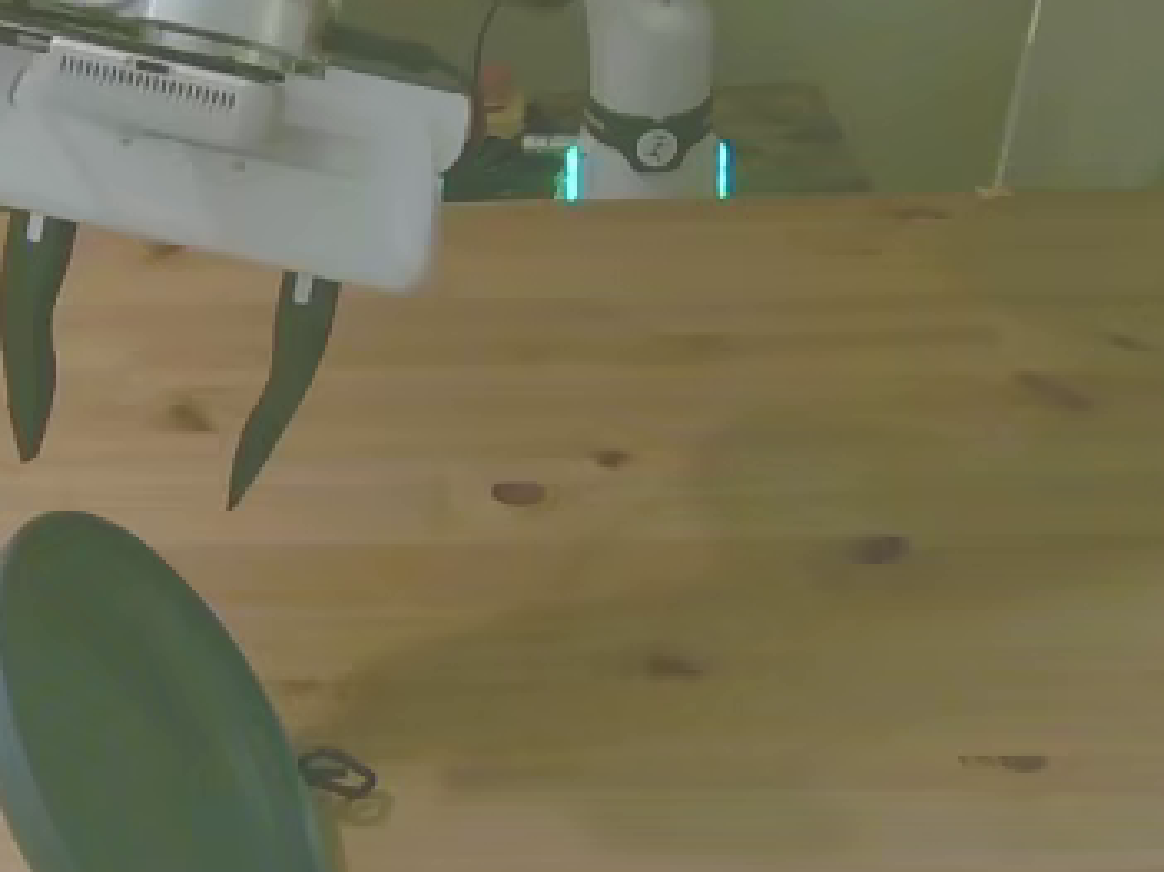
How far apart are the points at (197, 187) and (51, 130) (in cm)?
6.0
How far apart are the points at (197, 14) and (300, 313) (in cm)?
11.7
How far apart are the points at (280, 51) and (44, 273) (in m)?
0.127
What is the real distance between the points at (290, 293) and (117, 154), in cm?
8.3
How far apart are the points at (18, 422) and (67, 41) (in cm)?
14.9
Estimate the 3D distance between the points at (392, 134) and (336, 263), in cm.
5.3
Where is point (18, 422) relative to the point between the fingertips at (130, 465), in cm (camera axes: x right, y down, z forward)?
-4.2, -1.8, -0.9
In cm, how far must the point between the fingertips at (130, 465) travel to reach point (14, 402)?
5.1
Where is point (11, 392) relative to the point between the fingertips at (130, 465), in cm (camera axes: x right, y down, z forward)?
-4.4, -3.0, -0.9
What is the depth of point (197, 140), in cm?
49.0
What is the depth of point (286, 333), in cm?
49.8
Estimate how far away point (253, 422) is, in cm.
50.1
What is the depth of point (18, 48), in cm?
49.2
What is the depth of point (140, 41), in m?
0.489
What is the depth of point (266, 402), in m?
0.500
